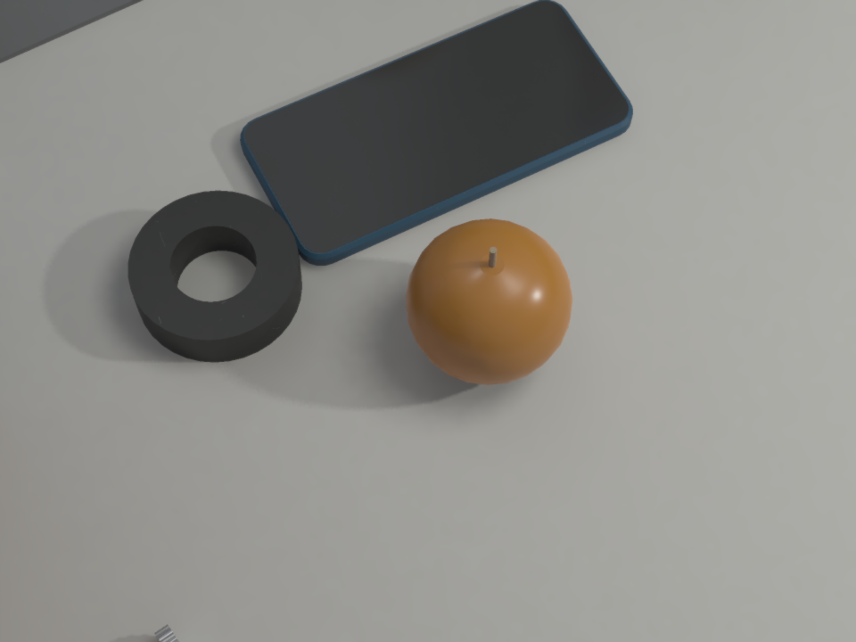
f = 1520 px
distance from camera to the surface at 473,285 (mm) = 517
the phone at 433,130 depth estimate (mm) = 600
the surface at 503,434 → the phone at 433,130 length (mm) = 129
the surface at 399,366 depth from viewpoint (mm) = 563
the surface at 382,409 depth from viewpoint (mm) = 555
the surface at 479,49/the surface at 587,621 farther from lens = surface at 479,49
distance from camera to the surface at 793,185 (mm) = 599
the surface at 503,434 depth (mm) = 551
